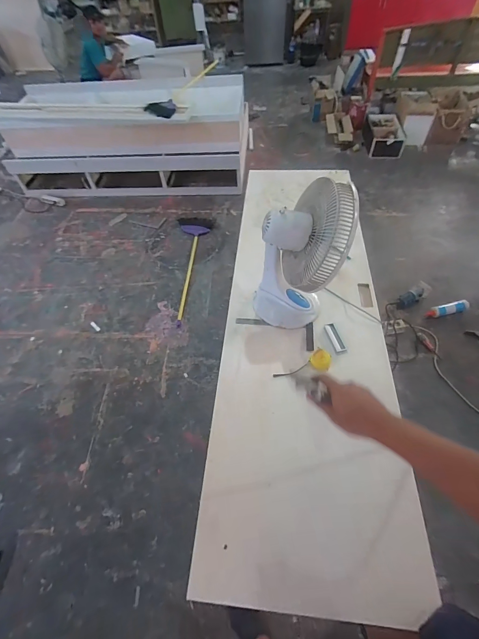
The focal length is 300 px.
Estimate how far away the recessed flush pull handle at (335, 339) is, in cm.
116.1
